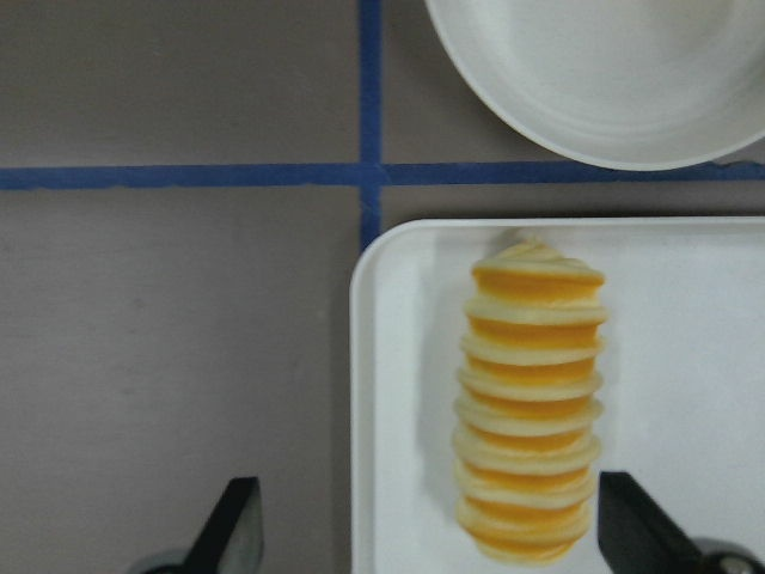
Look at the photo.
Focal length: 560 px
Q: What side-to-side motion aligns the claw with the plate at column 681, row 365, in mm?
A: Right: 129 mm
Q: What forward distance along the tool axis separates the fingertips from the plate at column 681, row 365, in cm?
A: Roughly 10.7 cm
